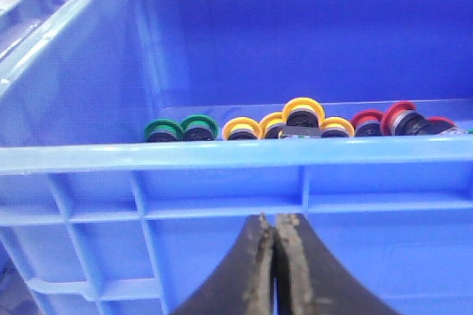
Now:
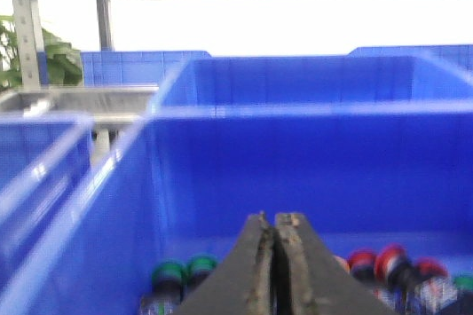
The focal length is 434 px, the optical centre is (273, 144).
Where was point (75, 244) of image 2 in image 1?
[47, 72]
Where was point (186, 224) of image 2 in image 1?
[180, 90]
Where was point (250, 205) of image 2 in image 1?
[248, 68]
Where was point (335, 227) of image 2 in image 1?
[339, 93]
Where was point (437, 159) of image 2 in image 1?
[457, 14]
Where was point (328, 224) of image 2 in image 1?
[332, 90]
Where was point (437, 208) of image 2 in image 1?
[451, 71]
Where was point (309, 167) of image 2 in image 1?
[313, 23]
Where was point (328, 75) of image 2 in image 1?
out of view
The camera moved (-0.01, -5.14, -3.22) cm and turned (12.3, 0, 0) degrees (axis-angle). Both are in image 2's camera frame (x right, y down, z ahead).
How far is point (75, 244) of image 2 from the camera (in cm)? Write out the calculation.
In image 1: (47, 72)
Lens distortion: small
Corrected for the turn = (47, 72) rotated by (-12.3, 0, 0) degrees = (50, 166)
Parallax in y = 166 - 244 = -78 px
Pixels from centre = 166 - 144 = 22 px
Depth = (focal length * move down - pixels from centre * move ahead) / parallax = (434 * (-5.14) - 22 * (-3.22)) / (-78) = (-2230.76 - (-70.84)) / (-78) = -2159.92 / (-78) = 27.7 cm
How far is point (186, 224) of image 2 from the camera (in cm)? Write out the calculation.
In image 1: (180, 90)
Lens distortion: small
Corrected for the turn = (180, 90) rotated by (-12.3, 0, 0) degrees = (180, 184)
Parallax in y = 184 - 224 = -40 px
Pixels from centre = 184 - 144 = 40 px
Depth = (focal length * move down - pixels from centre * move ahead) / parallax = (434 * (-5.14) - 40 * (-3.22)) / (-40) = (-2230.76 - (-128.8)) / (-40) = -2101.96 / (-40) = 52.5 cm
